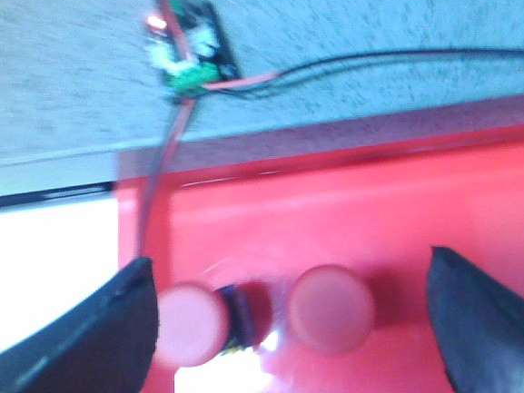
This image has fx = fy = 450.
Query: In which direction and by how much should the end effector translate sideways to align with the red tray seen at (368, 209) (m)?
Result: Just about 0.047 m right.
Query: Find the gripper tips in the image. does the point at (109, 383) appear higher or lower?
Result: In the image, the point at (109, 383) appears lower than the gripper tips.
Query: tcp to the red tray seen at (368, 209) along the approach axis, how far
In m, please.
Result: I'd say 0.158 m.
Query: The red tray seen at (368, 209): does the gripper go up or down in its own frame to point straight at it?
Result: Move the gripper down.
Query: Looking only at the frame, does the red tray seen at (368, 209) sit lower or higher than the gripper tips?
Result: In the frame, the red tray seen at (368, 209) appears higher than the gripper tips.
